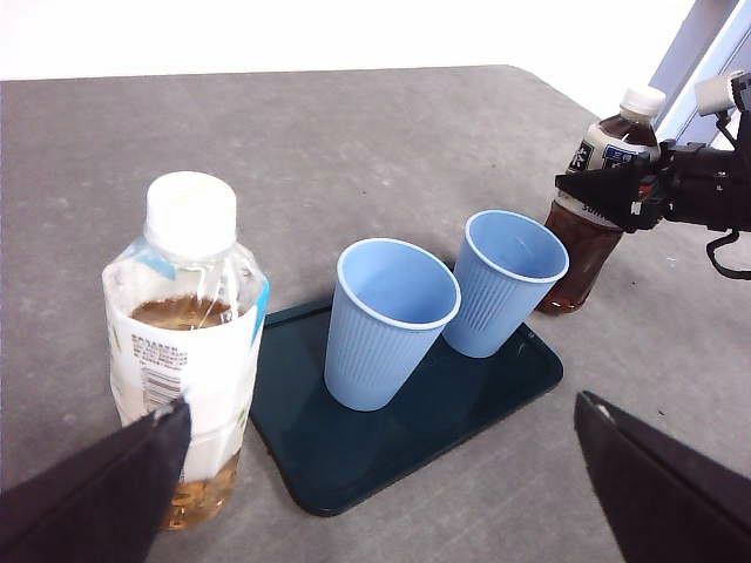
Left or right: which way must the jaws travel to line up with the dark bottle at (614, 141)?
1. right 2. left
1
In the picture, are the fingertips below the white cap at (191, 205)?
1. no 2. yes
2
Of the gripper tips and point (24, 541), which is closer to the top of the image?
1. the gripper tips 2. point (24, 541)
1
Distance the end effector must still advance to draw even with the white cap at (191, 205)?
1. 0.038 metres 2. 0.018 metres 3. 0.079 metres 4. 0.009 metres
3
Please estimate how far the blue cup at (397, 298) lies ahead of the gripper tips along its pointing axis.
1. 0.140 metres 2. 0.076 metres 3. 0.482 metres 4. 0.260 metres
4
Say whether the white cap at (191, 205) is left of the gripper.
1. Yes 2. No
1
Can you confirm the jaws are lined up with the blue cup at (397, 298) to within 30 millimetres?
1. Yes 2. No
2
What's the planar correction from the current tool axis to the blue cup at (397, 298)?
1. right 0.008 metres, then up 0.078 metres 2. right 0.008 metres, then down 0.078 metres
2
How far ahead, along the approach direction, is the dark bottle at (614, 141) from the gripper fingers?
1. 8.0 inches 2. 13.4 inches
2
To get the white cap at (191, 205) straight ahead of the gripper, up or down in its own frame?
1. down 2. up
2
